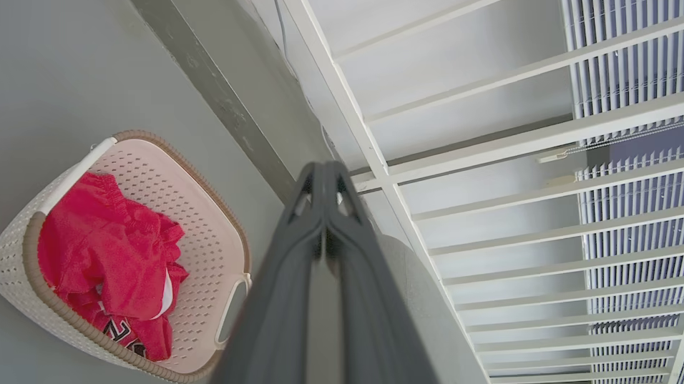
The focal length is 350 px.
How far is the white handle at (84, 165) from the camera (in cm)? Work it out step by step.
Actual size ≈ 10.0 cm
Edges: (40, 211), (112, 137)
Size in the image = √((112 − 40)² + (211 − 137)²) = 103 px
Depth = focal length × actual size / size in the image = 350 × 10.0 / 103 = 34.0 cm
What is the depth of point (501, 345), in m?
1.403
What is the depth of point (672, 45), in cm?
69.5
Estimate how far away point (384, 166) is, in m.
0.959
